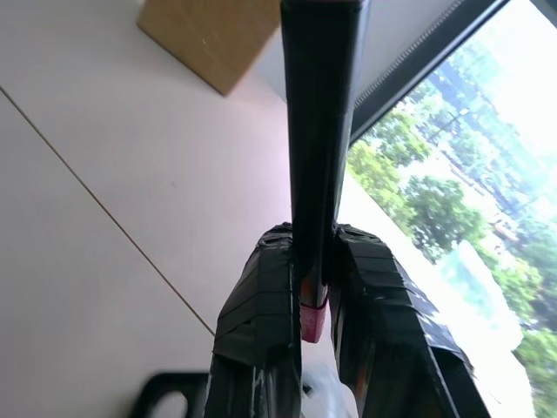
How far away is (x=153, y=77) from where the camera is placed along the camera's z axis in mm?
395

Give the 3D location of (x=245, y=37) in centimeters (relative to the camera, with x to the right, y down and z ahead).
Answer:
(-3.4, -20.0, 39.8)

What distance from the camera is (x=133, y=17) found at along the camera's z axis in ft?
1.47

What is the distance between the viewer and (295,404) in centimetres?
6.2

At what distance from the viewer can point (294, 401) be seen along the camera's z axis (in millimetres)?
61

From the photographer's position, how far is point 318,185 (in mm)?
68

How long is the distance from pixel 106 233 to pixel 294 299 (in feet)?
0.66

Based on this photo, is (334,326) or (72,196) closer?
(334,326)

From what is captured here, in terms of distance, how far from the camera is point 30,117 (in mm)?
246

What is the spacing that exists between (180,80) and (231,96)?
80 millimetres

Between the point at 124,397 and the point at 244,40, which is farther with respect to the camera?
the point at 244,40

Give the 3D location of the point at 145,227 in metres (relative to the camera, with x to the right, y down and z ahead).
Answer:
(-0.094, 0.014, 0.250)

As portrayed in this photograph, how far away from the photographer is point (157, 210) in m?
0.27

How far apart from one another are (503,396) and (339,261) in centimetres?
52.4

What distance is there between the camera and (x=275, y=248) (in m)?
0.08

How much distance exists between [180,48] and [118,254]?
30.8 cm
